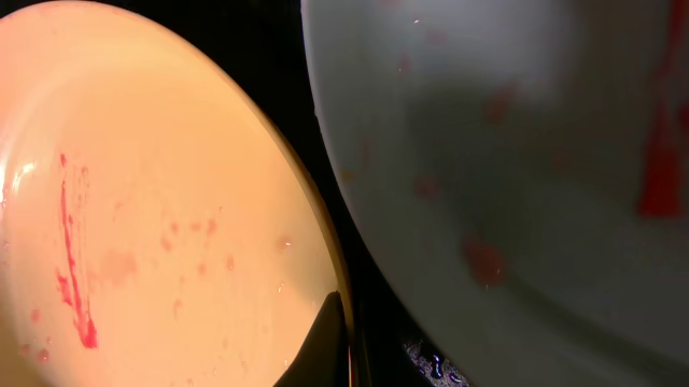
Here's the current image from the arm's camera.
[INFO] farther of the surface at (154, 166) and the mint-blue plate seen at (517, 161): The surface at (154, 166).
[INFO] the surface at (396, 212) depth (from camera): 8 cm.
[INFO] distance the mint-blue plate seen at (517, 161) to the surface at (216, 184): 8 cm.
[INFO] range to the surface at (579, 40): 7 cm.
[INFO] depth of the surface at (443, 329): 8 cm.
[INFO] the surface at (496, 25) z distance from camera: 7 cm.
